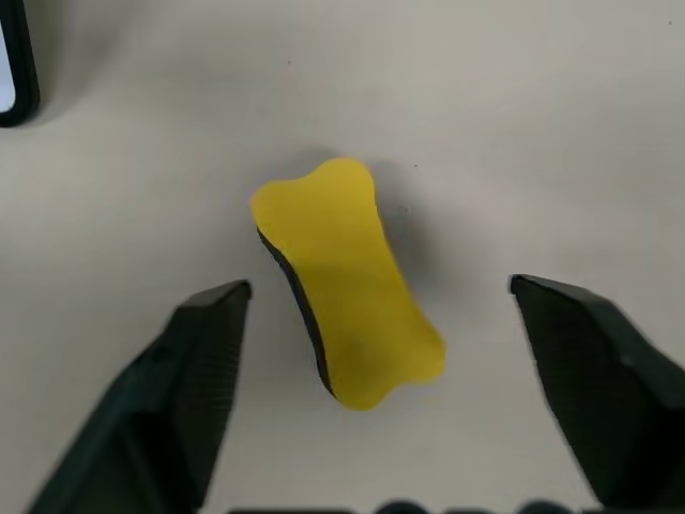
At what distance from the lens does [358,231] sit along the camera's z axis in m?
0.13

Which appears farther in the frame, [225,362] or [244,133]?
[244,133]

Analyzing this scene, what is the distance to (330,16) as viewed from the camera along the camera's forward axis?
0.15 meters

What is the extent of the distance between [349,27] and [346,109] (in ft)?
0.10

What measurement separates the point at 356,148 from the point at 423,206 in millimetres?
32

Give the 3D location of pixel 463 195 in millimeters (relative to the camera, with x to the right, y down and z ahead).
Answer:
(47, -23, 157)

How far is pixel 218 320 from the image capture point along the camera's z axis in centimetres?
8.1

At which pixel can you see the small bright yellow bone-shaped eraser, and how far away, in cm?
(345,281), 12.6 cm

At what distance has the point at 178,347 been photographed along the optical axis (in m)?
0.07

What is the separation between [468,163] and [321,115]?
57 mm

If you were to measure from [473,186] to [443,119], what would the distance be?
0.03m

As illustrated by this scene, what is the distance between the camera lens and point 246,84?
0.15 meters

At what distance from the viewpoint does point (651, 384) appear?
61 mm

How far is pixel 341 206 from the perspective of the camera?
0.13 m

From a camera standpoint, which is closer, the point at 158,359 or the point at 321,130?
the point at 158,359

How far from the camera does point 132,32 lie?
0.14 m

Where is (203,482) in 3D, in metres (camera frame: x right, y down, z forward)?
(-0.023, 0.039, 0.073)
